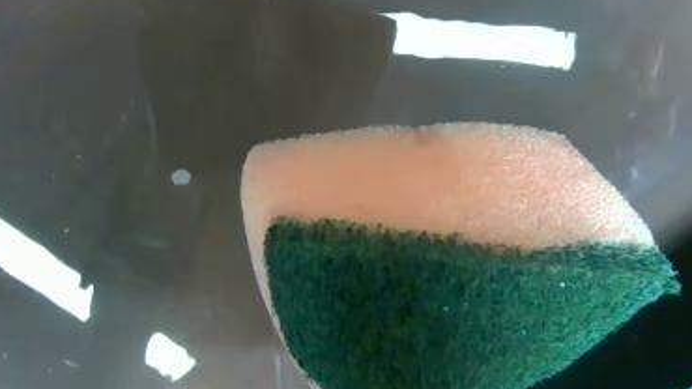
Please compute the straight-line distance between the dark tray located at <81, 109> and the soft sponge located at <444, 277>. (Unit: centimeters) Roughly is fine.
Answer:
Close to 11 cm.
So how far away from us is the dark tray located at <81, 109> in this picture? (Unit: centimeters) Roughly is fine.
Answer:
Maybe 14 cm.
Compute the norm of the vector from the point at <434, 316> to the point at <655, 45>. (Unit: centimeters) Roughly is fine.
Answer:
Estimated: 12 cm.
